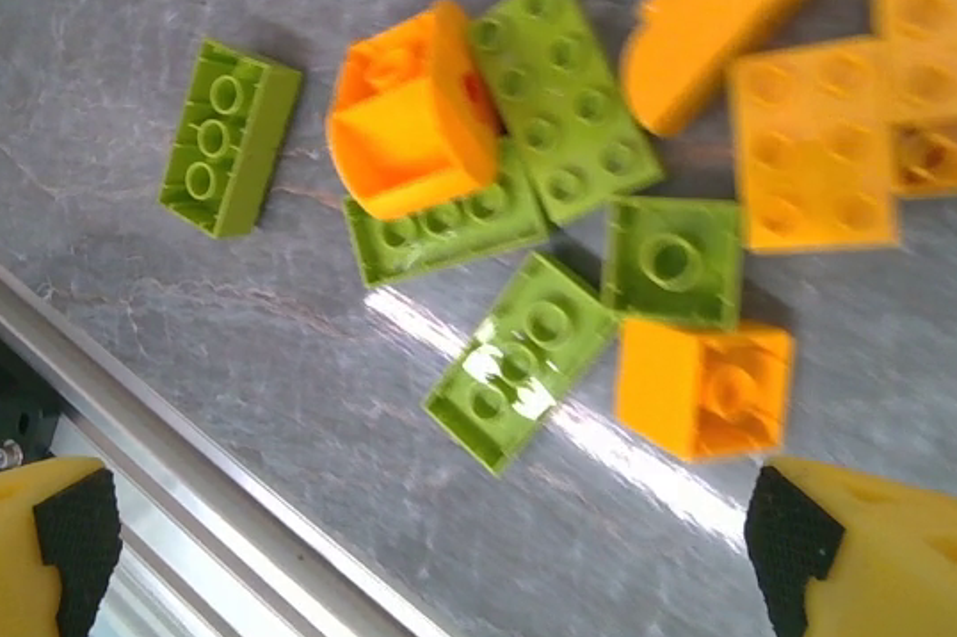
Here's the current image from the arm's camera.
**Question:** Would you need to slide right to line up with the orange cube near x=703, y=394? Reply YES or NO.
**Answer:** YES

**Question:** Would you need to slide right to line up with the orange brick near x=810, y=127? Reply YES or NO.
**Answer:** YES

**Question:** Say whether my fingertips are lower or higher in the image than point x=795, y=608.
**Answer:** higher

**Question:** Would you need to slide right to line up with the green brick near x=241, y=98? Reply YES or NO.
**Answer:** NO

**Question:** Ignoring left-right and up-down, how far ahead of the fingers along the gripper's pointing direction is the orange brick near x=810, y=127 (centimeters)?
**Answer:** 8.9 cm

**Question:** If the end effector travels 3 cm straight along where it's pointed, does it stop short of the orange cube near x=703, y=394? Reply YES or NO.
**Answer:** YES

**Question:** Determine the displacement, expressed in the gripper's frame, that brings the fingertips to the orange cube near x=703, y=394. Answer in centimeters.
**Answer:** right by 6.9 cm, then down by 4.2 cm, then forward by 7.1 cm

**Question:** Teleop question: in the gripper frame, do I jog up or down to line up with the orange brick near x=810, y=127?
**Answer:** up

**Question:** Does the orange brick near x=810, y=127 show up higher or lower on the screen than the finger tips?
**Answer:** higher

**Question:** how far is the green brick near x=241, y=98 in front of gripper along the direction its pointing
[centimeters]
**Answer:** 16.3 cm

